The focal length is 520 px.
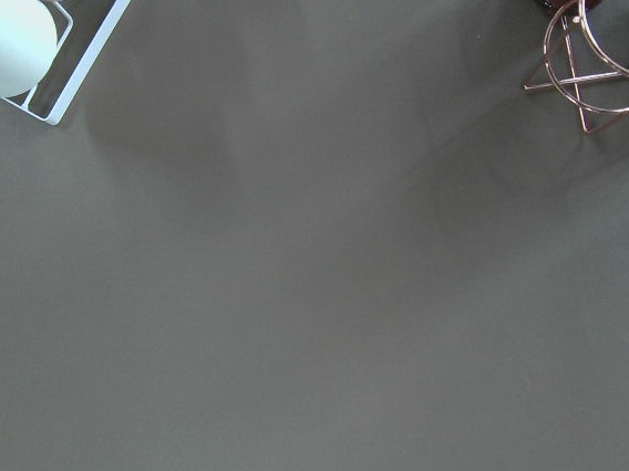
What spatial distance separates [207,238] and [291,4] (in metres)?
0.20

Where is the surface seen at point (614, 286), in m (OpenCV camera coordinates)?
(0.222, 0.038, 0.381)

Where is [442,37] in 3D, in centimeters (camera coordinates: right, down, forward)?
(10.2, -15.8, 40.8)

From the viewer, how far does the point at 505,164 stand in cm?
39.5

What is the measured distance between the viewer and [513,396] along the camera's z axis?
14.99 inches

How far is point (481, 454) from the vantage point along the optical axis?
379 millimetres

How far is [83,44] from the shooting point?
0.43 metres

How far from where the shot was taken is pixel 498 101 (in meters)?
0.40

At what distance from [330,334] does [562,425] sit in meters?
0.18

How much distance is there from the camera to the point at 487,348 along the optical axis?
0.39 m

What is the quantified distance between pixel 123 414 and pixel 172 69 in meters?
0.28

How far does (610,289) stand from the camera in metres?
0.38

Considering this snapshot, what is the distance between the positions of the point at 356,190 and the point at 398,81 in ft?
0.31

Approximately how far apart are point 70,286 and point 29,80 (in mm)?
164

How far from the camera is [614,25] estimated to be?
0.40 m

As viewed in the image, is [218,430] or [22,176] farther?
[22,176]

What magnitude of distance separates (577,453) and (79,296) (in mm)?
399

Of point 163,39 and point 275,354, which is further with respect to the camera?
point 163,39

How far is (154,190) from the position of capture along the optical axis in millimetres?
419

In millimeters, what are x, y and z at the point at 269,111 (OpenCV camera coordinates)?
(-36, -101, 415)
